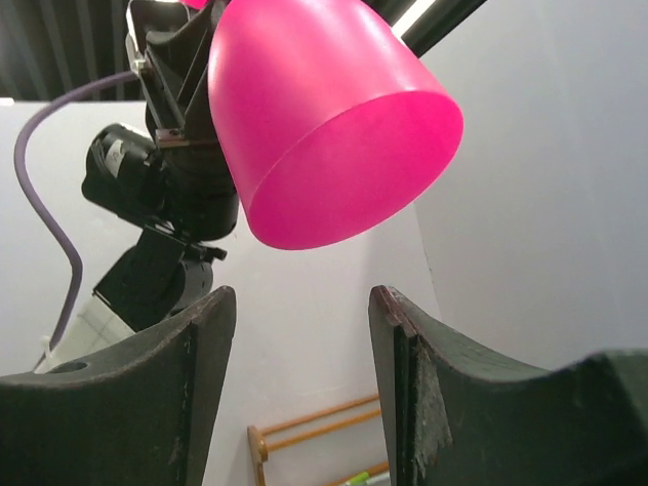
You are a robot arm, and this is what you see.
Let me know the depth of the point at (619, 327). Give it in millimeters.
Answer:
603 mm.
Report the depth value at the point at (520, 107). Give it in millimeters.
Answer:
699 mm.
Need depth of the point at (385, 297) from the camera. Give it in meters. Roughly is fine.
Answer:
0.13 m.
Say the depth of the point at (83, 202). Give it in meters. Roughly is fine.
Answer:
0.71 m.
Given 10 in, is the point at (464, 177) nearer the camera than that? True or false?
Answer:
False.
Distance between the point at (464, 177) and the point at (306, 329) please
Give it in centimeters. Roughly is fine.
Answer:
45 cm.
